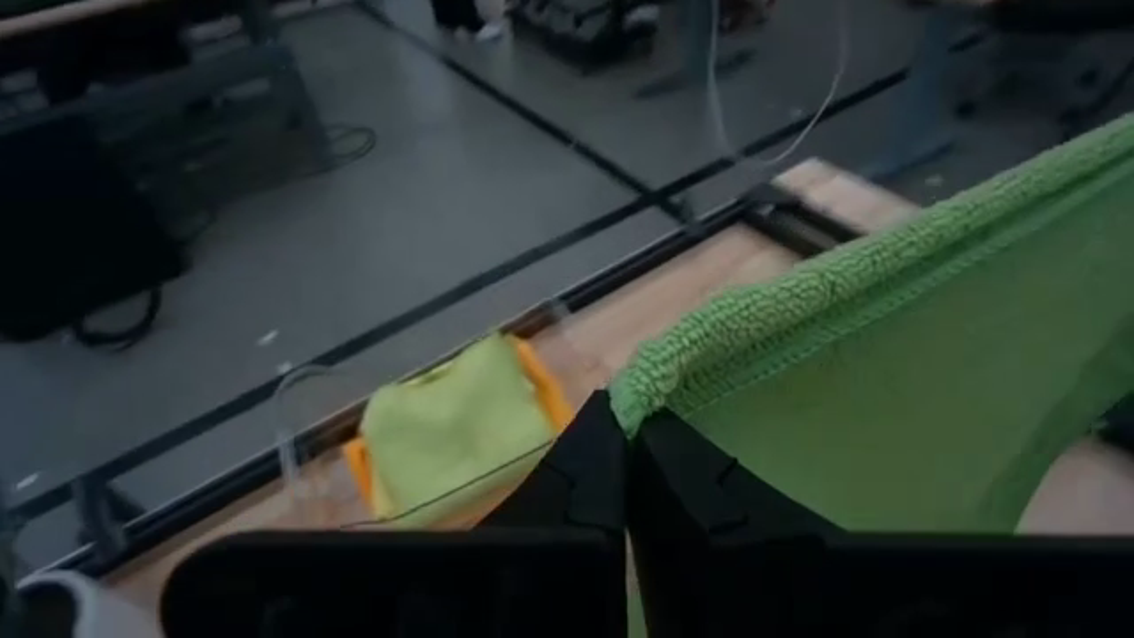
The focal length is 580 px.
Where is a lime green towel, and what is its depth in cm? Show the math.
Pixel: (454, 422)
Edges: (372, 471), (535, 392)
Size in the image = sqrt((535 - 372)^2 + (471 - 392)^2) = 181 px
Physical size: about 15.8 cm
Distance from the camera = focal length * physical size / size in the image = 580 * 15.8 / 181 = 50.6 cm
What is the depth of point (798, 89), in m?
2.754
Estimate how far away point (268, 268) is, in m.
2.135
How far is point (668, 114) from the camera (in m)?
2.688
